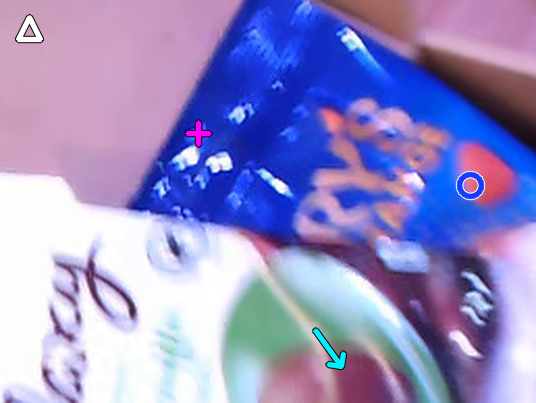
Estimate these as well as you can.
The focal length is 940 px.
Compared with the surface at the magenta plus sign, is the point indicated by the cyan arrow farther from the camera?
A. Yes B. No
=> B
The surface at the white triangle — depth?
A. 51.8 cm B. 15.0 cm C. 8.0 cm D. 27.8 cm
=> D
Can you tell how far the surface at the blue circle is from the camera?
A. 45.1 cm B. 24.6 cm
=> B
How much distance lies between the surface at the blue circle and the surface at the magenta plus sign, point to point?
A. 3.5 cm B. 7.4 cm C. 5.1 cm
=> B
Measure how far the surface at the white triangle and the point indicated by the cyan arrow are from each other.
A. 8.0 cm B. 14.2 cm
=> B
